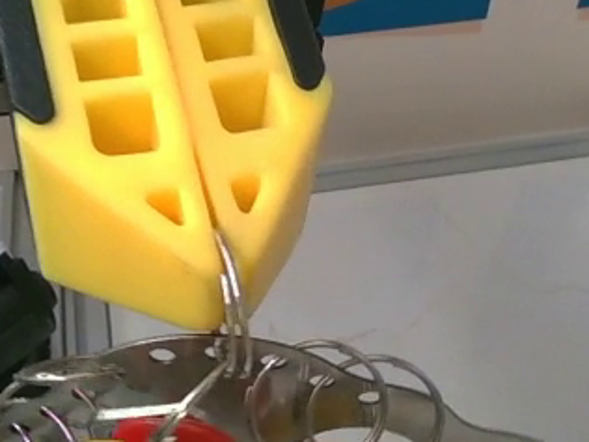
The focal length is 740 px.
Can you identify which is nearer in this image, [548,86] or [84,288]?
[84,288]

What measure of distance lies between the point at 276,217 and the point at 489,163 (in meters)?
0.80

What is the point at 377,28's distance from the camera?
0.81 m

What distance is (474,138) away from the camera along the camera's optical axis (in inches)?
37.54

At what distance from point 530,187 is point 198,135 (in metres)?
0.76

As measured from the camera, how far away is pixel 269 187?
10.7 cm

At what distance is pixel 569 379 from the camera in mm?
632

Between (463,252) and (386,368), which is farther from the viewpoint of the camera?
(463,252)

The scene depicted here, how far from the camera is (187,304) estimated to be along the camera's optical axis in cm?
10.5

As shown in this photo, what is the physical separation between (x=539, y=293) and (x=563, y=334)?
0.160 ft

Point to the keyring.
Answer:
(232,310)

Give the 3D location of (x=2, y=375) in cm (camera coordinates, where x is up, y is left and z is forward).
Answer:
(-10.9, 20.6, 49.7)

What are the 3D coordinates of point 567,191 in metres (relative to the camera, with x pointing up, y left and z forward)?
(0.032, -0.288, 0.820)

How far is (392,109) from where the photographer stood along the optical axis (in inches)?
34.97

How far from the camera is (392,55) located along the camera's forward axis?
83.6 cm

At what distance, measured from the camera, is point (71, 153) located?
10.1 cm

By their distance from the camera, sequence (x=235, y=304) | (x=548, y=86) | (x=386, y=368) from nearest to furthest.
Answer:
(x=235, y=304) < (x=386, y=368) < (x=548, y=86)

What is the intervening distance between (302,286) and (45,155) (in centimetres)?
60.0
